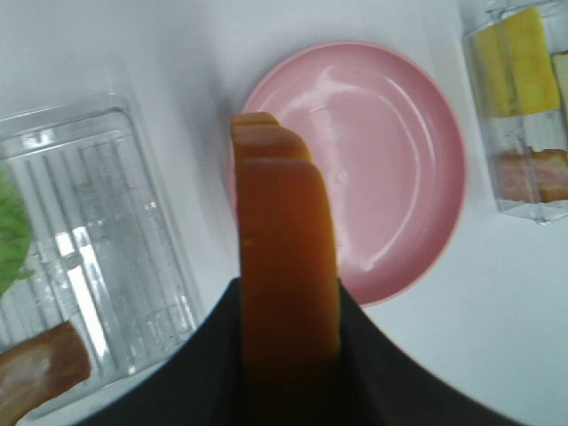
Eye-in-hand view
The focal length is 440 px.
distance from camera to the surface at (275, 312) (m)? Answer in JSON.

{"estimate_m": 0.079}

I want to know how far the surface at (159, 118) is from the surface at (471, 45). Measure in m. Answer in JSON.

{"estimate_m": 0.292}

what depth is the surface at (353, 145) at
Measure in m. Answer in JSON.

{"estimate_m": 0.372}

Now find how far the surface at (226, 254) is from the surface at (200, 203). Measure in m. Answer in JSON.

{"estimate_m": 0.045}

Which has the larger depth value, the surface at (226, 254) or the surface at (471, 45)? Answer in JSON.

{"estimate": "surface at (471, 45)"}

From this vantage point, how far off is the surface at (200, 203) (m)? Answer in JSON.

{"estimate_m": 0.338}

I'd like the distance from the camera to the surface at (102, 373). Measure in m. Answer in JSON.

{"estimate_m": 0.315}

